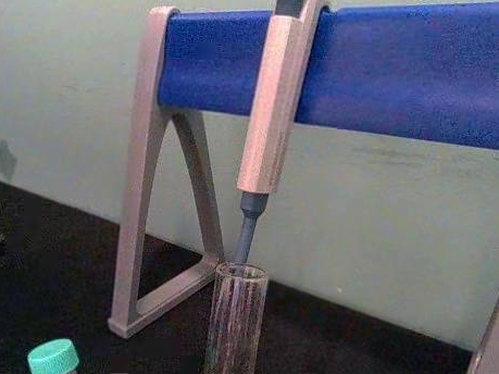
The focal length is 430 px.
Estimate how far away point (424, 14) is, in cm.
22.1
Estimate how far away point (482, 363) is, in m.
0.224
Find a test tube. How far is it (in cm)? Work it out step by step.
Position in the image: (239, 283)
Edges: (203, 366), (253, 373)
Size in pixels = √((253 - 203)² + (373 - 366)²) = 50 px
Actual size ≈ 1.7 cm
Distance from the camera = focal length · actual size / size in pixels = 430 · 1.7 / 50 = 14.6 cm
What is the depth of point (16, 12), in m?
0.593
